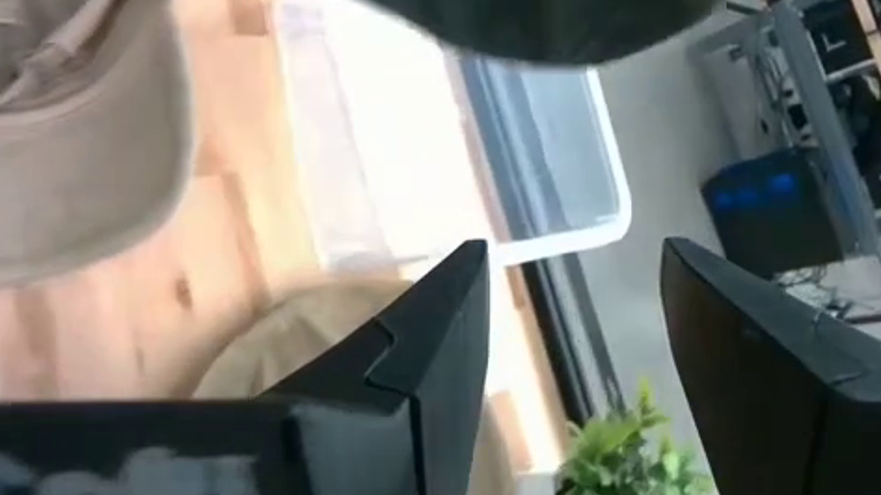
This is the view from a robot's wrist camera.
**Quick one: depth of the hat at x=62, y=80? Tell me briefly.**
Approximately 31.8 centimetres.

**Determine the left-right offset of the hat at x=62, y=80 from the fingertips. Tell me briefly.**
Should be 25.8 centimetres to the left.

